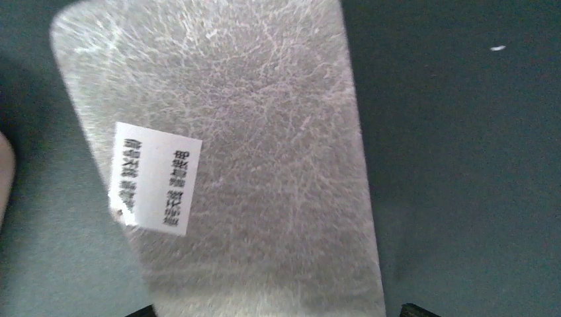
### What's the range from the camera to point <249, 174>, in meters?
0.07 meters

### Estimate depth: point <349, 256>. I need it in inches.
3 inches

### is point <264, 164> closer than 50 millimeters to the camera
no

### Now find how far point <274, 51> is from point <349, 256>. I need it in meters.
0.06 meters

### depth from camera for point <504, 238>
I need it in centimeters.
12 centimeters

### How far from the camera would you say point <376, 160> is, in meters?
0.11 meters

